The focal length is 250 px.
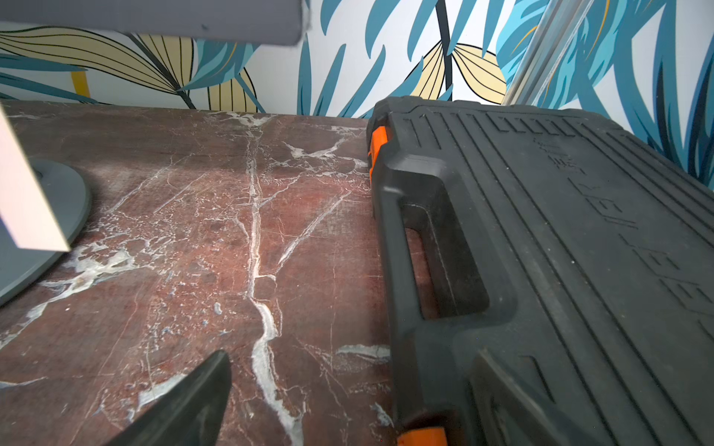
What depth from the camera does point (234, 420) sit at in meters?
0.148

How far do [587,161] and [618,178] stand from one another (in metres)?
0.025

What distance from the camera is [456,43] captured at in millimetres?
372

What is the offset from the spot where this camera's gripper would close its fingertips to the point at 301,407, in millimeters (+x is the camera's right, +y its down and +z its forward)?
(-31, 58, 60)

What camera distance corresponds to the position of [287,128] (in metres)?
0.363

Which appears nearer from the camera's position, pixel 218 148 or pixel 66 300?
pixel 66 300

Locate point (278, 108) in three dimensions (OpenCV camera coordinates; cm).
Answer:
(-12.0, -17.1, 41.6)

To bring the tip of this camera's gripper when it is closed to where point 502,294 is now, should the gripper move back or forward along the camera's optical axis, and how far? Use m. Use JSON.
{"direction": "forward", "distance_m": 0.034}

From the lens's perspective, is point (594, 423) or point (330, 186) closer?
point (594, 423)

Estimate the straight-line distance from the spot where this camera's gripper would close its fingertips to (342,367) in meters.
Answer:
0.087

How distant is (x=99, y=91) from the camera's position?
14.87 inches

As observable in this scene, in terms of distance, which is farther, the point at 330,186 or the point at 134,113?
the point at 134,113

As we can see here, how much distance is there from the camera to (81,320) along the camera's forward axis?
0.581 feet

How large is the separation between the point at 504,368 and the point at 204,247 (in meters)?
0.231

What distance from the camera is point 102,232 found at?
225 mm

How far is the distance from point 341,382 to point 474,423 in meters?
0.095

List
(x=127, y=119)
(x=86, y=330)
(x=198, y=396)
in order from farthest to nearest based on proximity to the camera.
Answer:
(x=127, y=119) → (x=86, y=330) → (x=198, y=396)

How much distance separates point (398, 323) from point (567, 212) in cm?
13.9

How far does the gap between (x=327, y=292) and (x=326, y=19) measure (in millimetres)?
341

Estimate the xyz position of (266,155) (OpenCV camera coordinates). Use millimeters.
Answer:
(-107, -76, 318)

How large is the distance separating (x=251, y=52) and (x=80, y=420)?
399 mm

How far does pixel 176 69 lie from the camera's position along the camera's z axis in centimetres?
36.8

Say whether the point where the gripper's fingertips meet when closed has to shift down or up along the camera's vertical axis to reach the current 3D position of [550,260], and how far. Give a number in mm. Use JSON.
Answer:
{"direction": "up", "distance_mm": 28}

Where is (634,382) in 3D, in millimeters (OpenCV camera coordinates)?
(118, 64, 104)

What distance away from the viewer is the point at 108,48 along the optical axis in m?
0.347

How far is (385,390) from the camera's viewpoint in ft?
0.535

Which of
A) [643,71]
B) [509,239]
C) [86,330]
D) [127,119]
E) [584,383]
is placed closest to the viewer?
[584,383]
